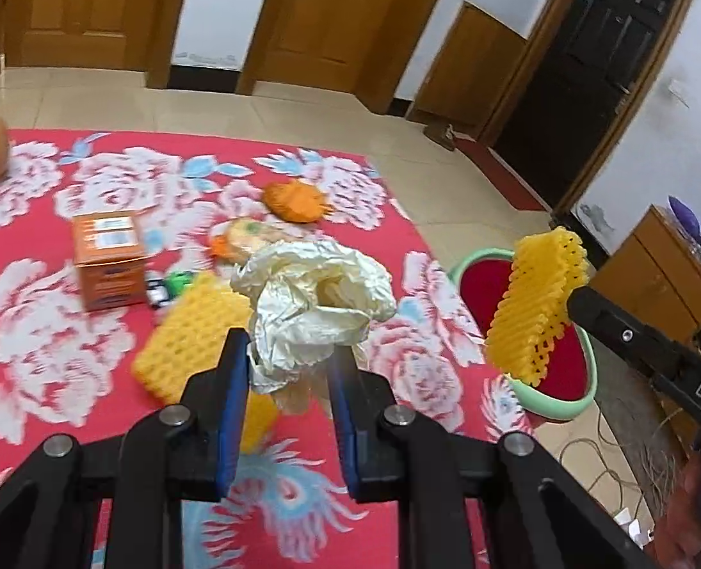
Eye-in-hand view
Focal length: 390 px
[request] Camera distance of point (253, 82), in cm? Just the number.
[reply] 173.5
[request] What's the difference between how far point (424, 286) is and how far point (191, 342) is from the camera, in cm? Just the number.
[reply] 18.4
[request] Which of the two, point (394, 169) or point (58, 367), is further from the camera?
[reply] point (394, 169)
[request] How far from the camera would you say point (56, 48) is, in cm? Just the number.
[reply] 121.9
